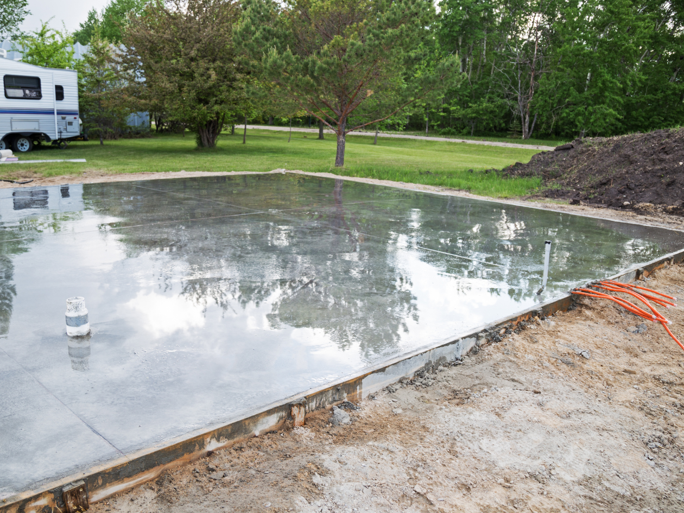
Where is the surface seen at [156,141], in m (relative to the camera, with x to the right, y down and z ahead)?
(-9.50, -5.89, 28.07)

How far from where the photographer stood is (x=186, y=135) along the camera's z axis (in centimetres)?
3387

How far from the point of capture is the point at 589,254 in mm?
7053

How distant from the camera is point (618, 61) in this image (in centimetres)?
3468

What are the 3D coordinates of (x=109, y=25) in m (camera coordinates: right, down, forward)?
(-23.00, -22.85, 53.86)

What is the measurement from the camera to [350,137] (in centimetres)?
3818

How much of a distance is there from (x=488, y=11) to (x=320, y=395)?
4360 cm

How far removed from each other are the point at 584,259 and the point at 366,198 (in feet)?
16.4

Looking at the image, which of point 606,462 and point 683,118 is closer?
point 606,462

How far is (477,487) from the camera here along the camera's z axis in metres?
2.59

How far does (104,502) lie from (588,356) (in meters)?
3.36

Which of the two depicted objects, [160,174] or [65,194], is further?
[160,174]

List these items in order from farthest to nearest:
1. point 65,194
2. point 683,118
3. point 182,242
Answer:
point 683,118 > point 65,194 > point 182,242

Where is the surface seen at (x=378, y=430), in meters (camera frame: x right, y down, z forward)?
(0.19, 0.94, 3.03)

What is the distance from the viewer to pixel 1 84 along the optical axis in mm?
17651

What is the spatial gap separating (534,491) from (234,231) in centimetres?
550

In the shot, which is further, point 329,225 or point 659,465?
point 329,225

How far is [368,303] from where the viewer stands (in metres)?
4.74

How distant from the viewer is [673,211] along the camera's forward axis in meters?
10.7

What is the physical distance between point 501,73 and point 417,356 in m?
41.6

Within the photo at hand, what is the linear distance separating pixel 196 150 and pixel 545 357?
66.1 feet

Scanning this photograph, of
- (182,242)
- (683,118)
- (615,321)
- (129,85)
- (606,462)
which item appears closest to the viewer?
(606,462)

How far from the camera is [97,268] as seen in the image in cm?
537
